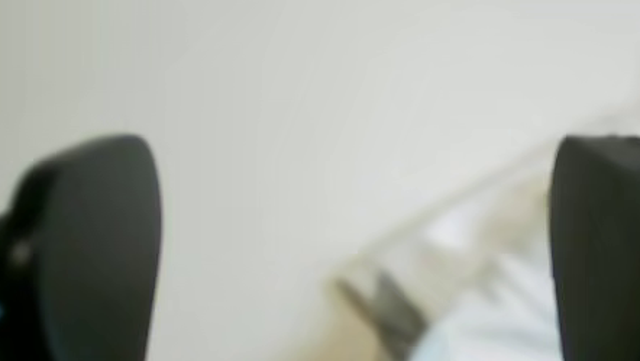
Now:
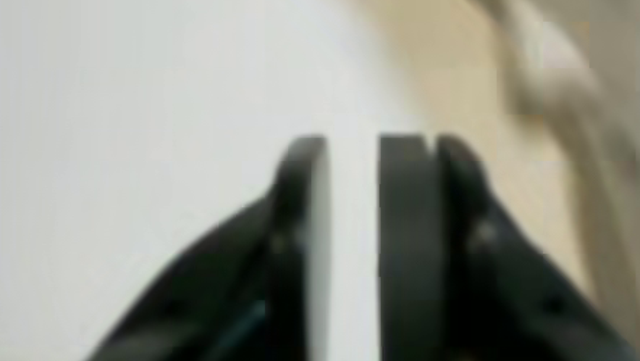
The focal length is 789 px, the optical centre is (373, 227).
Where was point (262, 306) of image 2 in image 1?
on the gripper
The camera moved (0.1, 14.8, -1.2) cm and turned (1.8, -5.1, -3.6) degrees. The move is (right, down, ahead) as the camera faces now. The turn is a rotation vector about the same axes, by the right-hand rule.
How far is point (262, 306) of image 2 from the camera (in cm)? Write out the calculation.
In image 1: it moves with the camera, so can't triangulate
Depth ~ 8.8 cm
